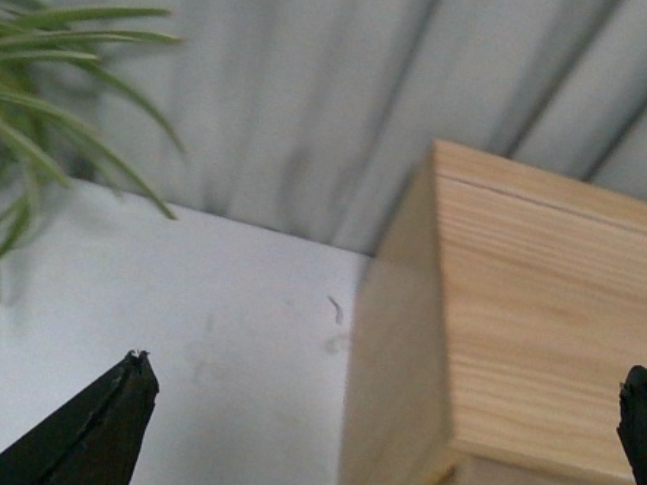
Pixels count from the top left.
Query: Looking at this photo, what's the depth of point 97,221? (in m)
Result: 0.596 m
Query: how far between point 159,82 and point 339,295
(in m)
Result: 0.276 m
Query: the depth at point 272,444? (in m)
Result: 0.477 m
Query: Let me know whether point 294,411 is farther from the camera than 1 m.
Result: nope
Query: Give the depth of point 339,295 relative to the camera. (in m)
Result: 0.618 m
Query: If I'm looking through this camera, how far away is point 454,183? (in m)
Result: 0.437 m
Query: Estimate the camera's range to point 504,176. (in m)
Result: 0.469 m
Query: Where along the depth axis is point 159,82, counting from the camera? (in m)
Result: 0.532 m
